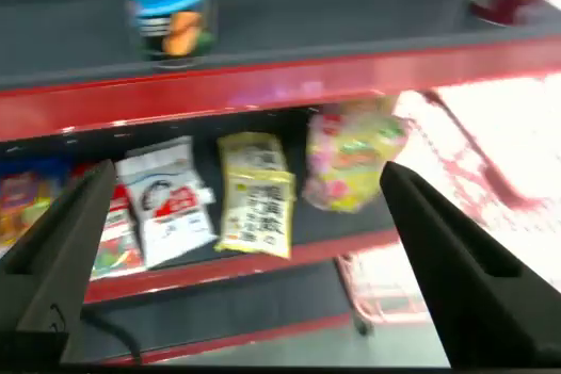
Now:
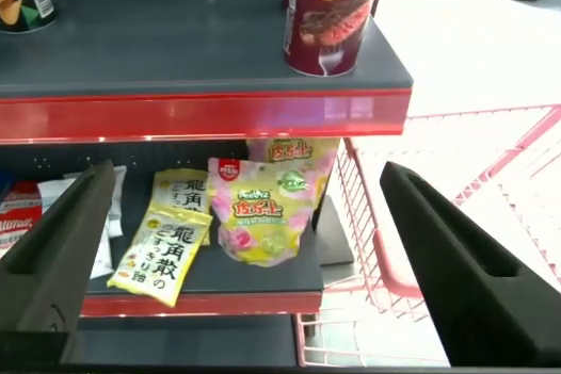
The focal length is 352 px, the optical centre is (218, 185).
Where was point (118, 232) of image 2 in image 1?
[212, 199]
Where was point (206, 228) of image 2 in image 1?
[288, 185]
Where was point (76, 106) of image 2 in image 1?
[321, 67]
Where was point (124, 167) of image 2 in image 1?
[187, 138]
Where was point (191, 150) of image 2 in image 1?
[256, 114]
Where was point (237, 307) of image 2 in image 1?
[333, 251]
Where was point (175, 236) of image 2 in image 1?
[265, 195]
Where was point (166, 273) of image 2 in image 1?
[273, 229]
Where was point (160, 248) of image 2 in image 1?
[257, 208]
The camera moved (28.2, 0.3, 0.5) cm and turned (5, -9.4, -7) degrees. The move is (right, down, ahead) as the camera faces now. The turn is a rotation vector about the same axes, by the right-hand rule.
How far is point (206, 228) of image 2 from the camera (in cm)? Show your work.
Same point in image 1: (288, 185)
Lens distortion: small
Corrected for the turn = (288, 185) rotated by (-5, 9.4, 7) degrees = (349, 229)
Shift in x = 349 - 206 = 143 px
Pixels from centre = 349 - 218 = 131 px
Depth = (focal length * move right - pixels from centre * move ahead) / shift = (352 * 28.2 - 131 * 0.5) / 143 = (9926.4 - 65.5) / 143 = 9860.9 / 143 = 69.0 cm
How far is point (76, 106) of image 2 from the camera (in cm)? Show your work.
Same point in image 1: (321, 67)
Lens distortion: small
Corrected for the turn = (321, 67) rotated by (-5, 9.4, 7) degrees = (397, 111)
Shift in x = 397 - 76 = 321 px
Pixels from centre = 397 - 218 = 179 px
Depth = (focal length * move right - pixels from centre * move ahead) / shift = (352 * 28.2 - 179 * 0.5) / 321 = (9926.4 - 89.5) / 321 = 9836.9 / 321 = 30.6 cm
